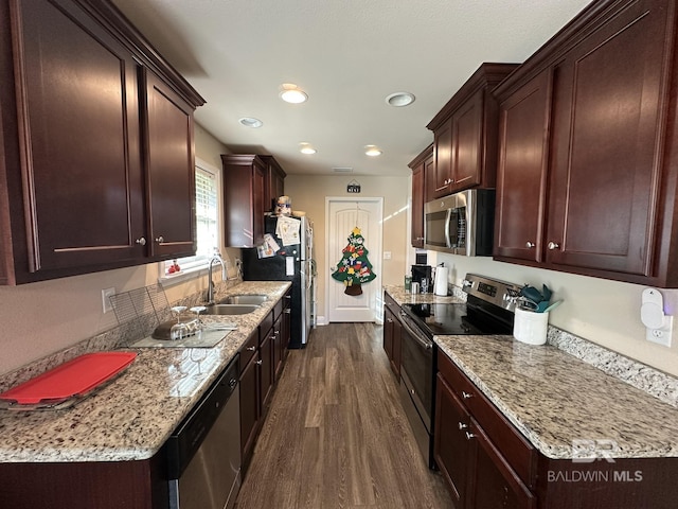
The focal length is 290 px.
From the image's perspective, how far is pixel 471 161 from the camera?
6.07 ft

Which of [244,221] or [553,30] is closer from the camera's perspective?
[553,30]

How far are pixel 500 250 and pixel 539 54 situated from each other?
956 millimetres

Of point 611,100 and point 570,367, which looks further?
point 570,367

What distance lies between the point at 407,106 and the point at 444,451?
223 centimetres

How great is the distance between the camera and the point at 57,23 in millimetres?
878

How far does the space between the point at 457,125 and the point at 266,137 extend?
1739mm

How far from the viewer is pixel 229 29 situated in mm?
1313

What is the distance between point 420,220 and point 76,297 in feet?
9.42

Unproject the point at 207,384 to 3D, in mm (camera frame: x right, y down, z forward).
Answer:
(-527, 518, 1166)

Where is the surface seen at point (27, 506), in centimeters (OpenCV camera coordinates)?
(-92, 74, 86)

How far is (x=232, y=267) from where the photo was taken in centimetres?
339

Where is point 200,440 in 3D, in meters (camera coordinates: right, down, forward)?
(-0.53, 0.71, 1.11)

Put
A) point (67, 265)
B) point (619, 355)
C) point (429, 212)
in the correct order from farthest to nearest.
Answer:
1. point (429, 212)
2. point (619, 355)
3. point (67, 265)

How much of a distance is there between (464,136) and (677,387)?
1.58m

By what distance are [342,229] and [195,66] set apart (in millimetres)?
3300

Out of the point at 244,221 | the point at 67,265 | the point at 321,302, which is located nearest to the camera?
the point at 67,265

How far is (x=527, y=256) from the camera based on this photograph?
1459mm

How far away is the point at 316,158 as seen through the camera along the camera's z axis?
3615 mm

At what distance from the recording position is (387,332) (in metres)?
3.27

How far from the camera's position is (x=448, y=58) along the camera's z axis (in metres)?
1.53

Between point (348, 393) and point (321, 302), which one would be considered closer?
point (348, 393)

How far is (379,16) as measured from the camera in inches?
48.3
